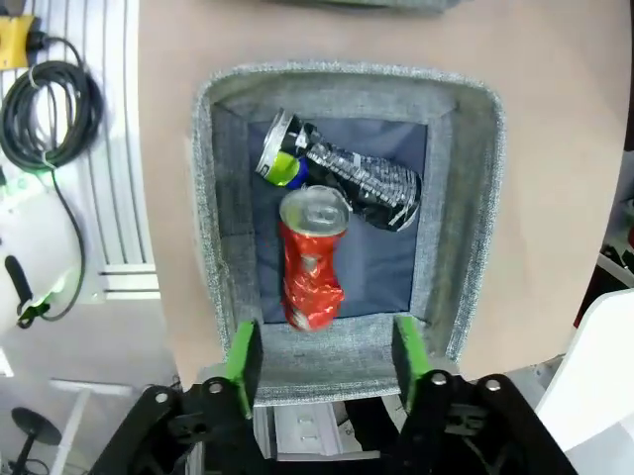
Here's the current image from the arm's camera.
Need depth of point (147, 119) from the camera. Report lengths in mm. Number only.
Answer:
275
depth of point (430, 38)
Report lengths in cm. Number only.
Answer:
28.0
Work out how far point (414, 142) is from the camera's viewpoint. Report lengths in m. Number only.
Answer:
0.310
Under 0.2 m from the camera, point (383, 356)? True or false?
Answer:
false
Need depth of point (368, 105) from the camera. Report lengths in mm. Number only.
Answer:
286
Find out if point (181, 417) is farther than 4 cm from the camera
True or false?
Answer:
true
